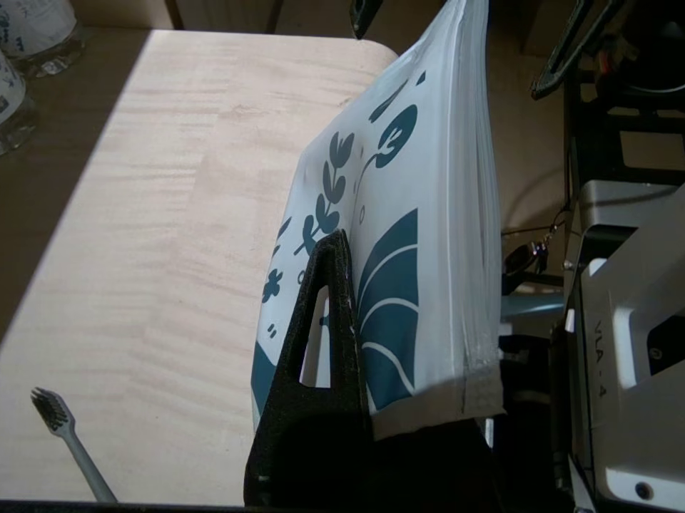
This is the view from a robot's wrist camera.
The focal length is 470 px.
Q: Are the camera and the point at (159,35) separated by more than 900 mm? True or false?
A: false
Q: From the camera's point of view, is the point at (682,421) more than 200 mm away? True or false?
A: true
Q: i need the depth for the point at (138,467)
A: Close to 217 mm.
Q: depth from camera for the point at (63,317)
A: It's about 254 mm away.
Q: Find the distance between the point at (682,421) and the point at (650,281).
A: Approximately 96 mm.
Q: Where along the depth axis is the point at (203,354), counting from the camera?
A: It's 245 mm away.
Q: What's the z-distance of the point at (650,281) from the camera?
A: Close to 326 mm.
Q: Report the depth value at the point at (242,45).
A: About 365 mm from the camera.
